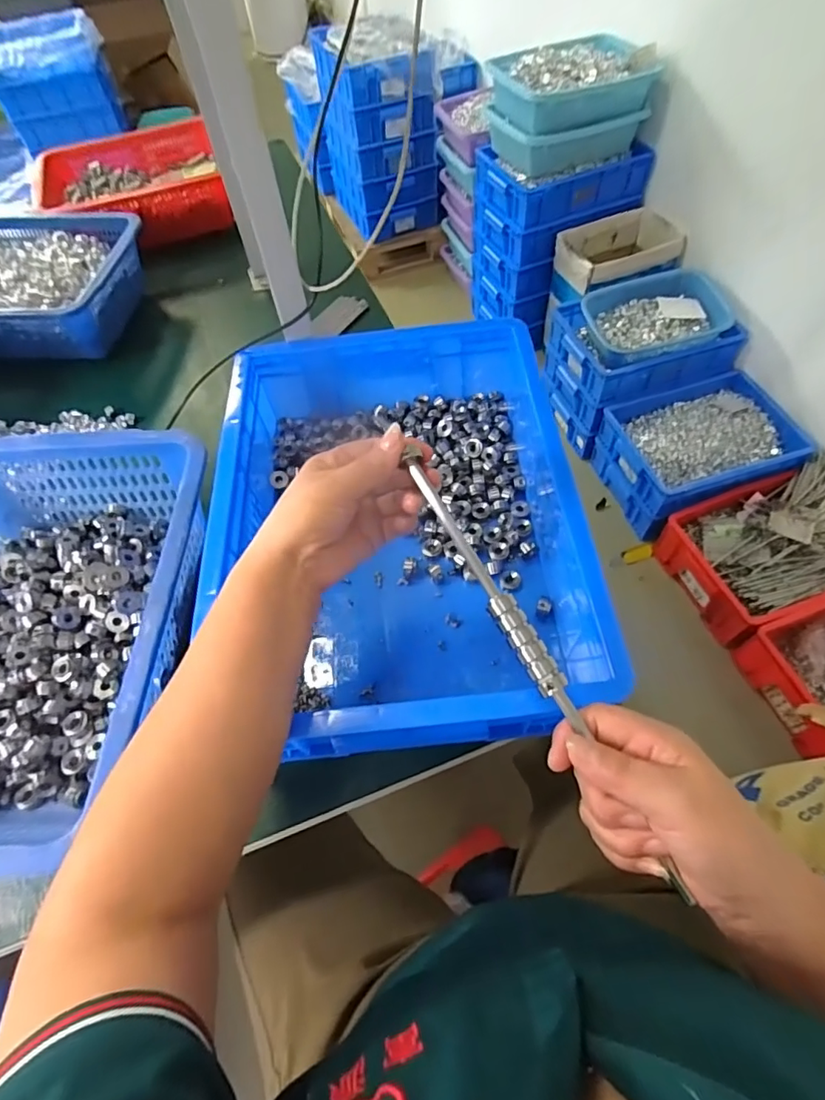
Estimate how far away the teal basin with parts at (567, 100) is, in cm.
139.9
